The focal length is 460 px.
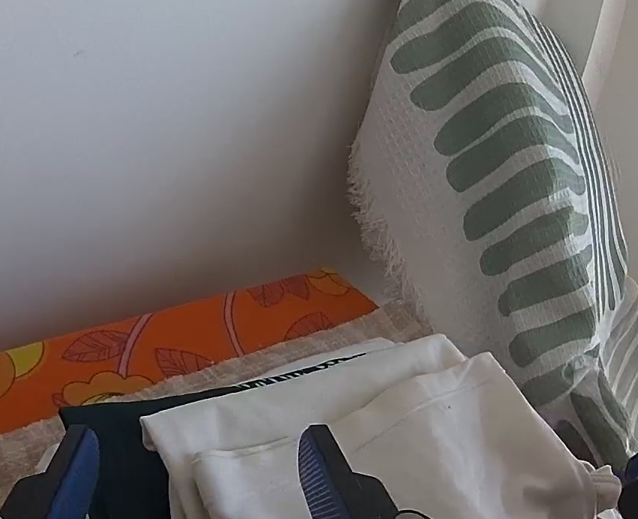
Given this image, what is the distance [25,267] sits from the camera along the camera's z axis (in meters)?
0.292

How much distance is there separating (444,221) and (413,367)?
0.245 meters

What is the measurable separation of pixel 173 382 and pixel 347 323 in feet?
0.575

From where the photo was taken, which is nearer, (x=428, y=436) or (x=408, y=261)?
(x=428, y=436)

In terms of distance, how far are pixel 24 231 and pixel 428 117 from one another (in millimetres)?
376

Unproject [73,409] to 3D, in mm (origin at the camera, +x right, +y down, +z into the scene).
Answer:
(-97, 60, 159)

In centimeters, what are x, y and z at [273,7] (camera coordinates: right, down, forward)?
(-2.6, -21.5, 35.2)

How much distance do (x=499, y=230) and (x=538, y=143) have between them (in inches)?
3.77

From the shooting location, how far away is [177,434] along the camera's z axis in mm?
152

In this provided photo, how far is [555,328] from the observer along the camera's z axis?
1.313 ft

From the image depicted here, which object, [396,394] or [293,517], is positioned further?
[396,394]

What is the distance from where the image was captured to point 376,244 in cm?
47.2

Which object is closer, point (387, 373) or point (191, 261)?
point (387, 373)

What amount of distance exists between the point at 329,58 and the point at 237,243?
0.208 m

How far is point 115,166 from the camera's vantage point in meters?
0.318

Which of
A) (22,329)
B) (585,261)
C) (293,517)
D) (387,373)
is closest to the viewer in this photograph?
(293,517)

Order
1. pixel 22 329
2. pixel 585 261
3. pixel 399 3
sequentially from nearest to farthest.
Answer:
1. pixel 22 329
2. pixel 585 261
3. pixel 399 3

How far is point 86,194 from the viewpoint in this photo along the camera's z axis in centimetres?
30.9

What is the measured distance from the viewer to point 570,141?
22.02 inches

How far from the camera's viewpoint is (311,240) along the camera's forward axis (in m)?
0.534

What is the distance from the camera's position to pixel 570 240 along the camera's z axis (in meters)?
0.397

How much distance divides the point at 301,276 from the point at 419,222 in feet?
0.432

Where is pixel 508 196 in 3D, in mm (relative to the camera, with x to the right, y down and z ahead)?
(190, -65, 429)
